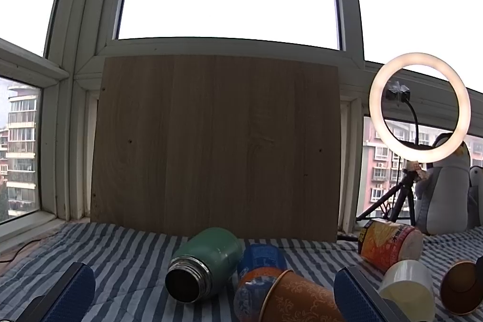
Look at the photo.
Query: If I'm looking into the lens and want the green bottle at column 204, row 263 moved next to the orange paper cup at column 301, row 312, do I move it to my left or right?
Result: Left.
Query: Is it wrong to say the green bottle at column 204, row 263 isn't to the left of the orange paper cup?
Result: Yes.
